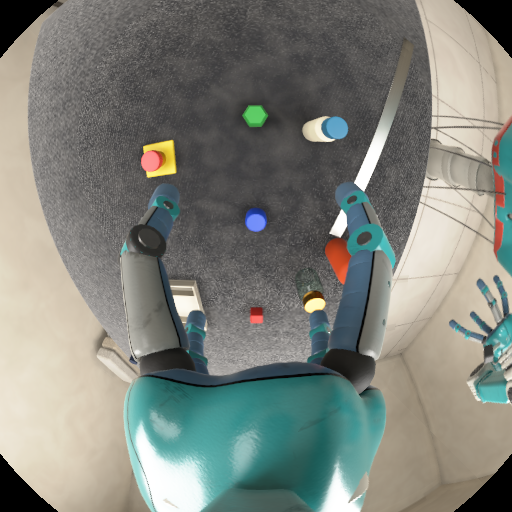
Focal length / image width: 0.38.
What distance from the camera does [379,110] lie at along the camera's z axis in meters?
0.245

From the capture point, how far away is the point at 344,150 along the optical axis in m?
0.299

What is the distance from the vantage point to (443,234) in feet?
3.936

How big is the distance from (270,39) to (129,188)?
401mm

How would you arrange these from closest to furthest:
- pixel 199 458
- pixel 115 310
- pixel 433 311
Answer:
pixel 199 458 → pixel 115 310 → pixel 433 311

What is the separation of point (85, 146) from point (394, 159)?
67.1 centimetres

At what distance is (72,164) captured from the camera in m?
0.283

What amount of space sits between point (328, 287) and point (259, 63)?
1.702 feet

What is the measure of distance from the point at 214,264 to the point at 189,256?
0.061 metres

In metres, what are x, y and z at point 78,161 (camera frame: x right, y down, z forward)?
(-0.417, -0.222, 0.282)

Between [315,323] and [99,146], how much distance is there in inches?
19.50

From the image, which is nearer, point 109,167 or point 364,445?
point 364,445

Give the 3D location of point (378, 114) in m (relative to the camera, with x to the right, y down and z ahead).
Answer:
(0.234, -0.270, 0.250)

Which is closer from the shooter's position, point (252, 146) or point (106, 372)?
point (252, 146)

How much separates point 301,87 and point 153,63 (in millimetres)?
279

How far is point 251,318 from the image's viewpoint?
493mm

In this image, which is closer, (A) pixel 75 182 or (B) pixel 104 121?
(B) pixel 104 121

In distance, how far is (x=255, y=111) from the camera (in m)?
0.240

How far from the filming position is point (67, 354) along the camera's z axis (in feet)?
2.970

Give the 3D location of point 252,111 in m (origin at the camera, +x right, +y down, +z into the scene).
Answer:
(-0.005, -0.220, 0.240)

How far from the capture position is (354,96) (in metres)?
0.237

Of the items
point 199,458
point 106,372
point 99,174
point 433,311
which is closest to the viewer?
point 199,458

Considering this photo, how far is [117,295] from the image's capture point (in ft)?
1.670
